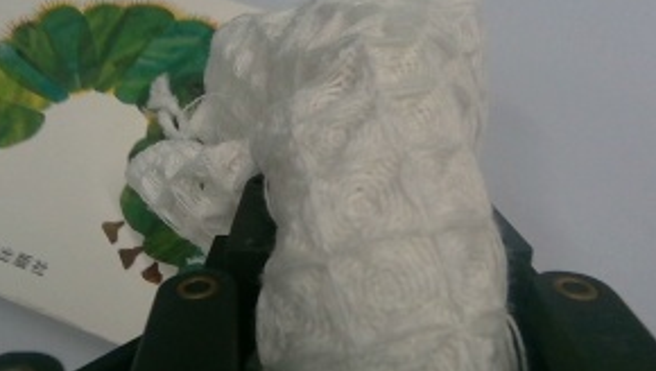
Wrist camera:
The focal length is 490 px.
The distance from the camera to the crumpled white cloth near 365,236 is 2.7 in.
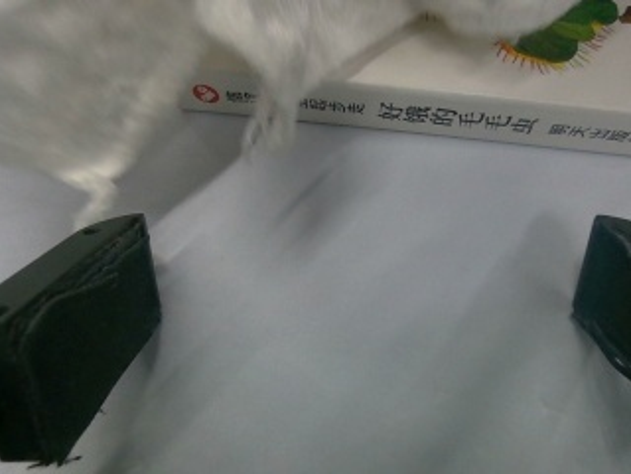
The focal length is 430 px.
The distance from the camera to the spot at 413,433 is 3.3 in.
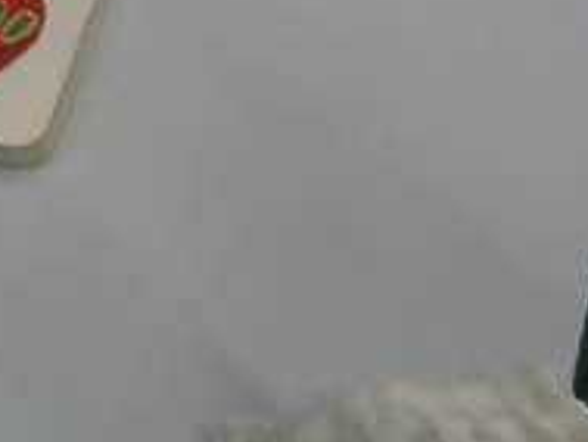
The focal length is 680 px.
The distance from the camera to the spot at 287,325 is 6.7 in.
